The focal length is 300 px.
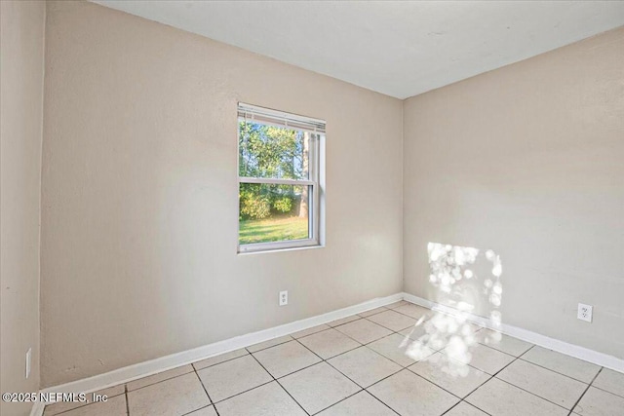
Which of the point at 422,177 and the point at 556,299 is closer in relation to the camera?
the point at 556,299

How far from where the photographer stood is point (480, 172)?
2.84 metres

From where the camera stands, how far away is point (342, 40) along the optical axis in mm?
2242

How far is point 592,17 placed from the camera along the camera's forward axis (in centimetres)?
193

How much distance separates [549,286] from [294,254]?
6.92ft

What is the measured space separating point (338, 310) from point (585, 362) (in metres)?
1.92

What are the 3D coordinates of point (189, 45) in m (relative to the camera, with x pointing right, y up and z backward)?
(-0.88, 1.18, -2.14)

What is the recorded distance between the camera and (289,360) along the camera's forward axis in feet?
7.20

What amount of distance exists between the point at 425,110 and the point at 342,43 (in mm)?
1454

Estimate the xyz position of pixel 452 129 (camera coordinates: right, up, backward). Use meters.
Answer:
(1.45, 0.81, -3.05)

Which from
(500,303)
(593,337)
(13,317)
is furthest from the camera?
(500,303)

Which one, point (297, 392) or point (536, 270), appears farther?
point (536, 270)

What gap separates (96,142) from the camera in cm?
184

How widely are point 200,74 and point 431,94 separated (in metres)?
2.38

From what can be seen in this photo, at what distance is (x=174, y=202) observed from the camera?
2104 mm

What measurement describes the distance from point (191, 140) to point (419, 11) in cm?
176

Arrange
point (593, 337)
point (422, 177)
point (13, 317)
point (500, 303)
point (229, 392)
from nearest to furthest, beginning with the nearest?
point (13, 317) < point (229, 392) < point (593, 337) < point (500, 303) < point (422, 177)

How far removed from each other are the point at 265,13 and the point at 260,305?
216 cm

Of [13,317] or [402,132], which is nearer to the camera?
[13,317]

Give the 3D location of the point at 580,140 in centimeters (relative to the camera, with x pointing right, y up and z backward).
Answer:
(203, 51, -224)

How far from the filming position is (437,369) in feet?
6.82

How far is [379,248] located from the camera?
3.35m

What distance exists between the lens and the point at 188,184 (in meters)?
2.16
